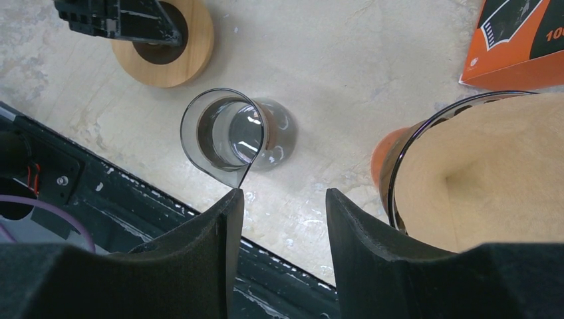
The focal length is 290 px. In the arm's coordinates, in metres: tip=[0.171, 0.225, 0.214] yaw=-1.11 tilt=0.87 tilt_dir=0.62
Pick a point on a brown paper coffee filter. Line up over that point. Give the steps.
Brown paper coffee filter: at (480, 179)
Where the gripper would land: (317, 170)
Error right in the picture ≈ 0.119 m
Error up in the picture ≈ 0.003 m
Picture right, in the arm's axes = (cos(yaw), sin(yaw)) = (cos(-1.11), sin(-1.11)) = (0.445, -0.896)
Picture up, in the arm's axes = (-sin(yaw), cos(yaw)) = (0.896, 0.445)
Move = error right × picture right + error up × picture up = 0.119 × (0.445, -0.896) + 0.003 × (0.896, 0.445) = (0.056, -0.105) m
Target = tip + move = (0.171, 0.225) + (0.056, -0.105) = (0.227, 0.120) m
Length of the move = √(0.056² + (-0.105)²) = 0.119 m
Already lined up (within 0.02 m)? 0.119 ≥ 0.02, so no
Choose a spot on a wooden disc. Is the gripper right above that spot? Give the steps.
Wooden disc: at (165, 76)
Where the gripper would land: (317, 170)
Error right in the picture ≈ -0.173 m
Error up in the picture ≈ 0.112 m
Picture right, in the arm's axes = (cos(yaw), sin(yaw)) = (cos(-1.11), sin(-1.11)) = (0.445, -0.896)
Picture up, in the arm's axes = (-sin(yaw), cos(yaw)) = (0.896, 0.445)
Move = error right × picture right + error up × picture up = -0.173 × (0.445, -0.896) + 0.112 × (0.896, 0.445) = (0.023, 0.205) m
Target = tip + move = (0.171, 0.225) + (0.023, 0.205) = (0.194, 0.430) m
Length of the move = √(0.023² + 0.205²) = 0.206 m
Lined up (within 0.02 m)? 0.206 ≥ 0.02, so no
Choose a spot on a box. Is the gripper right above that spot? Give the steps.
Box: at (515, 52)
Where the gripper would land: (317, 170)
Error right in the picture ≈ 0.171 m
Error up in the picture ≈ 0.104 m
Picture right, in the arm's axes = (cos(yaw), sin(yaw)) = (cos(-1.11), sin(-1.11)) = (0.445, -0.896)
Picture up, in the arm's axes = (-sin(yaw), cos(yaw)) = (0.896, 0.445)
Move = error right × picture right + error up × picture up = 0.171 × (0.445, -0.896) + 0.104 × (0.896, 0.445) = (0.169, -0.107) m
Target = tip + move = (0.171, 0.225) + (0.169, -0.107) = (0.340, 0.118) m
Length of the move = √(0.169² + (-0.107)²) = 0.200 m
Lined up (within 0.02 m)? 0.200 ≥ 0.02, so no
